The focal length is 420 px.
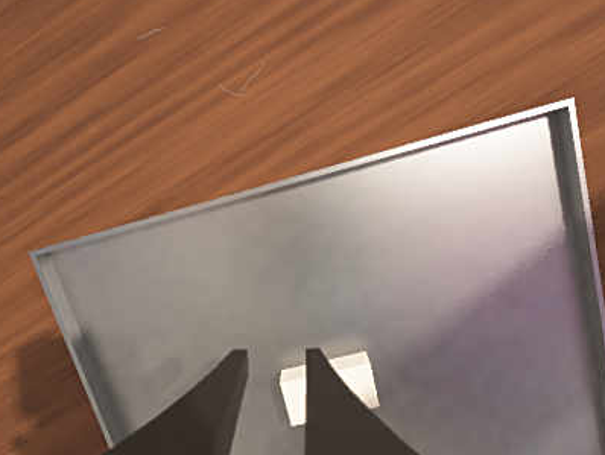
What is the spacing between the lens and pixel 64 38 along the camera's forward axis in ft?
0.683

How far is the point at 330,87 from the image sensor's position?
21.1cm

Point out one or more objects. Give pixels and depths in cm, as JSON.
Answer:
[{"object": "block", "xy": [347, 367], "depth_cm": 21.3}, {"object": "tray", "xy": [385, 280], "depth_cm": 22.1}]

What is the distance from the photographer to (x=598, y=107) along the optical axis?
21.3cm

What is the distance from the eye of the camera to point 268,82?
8.30 inches

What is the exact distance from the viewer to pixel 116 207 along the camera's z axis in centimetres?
21.9

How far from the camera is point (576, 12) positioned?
20.7 cm

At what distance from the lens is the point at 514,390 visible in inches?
9.06

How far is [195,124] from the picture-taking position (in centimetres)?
21.4
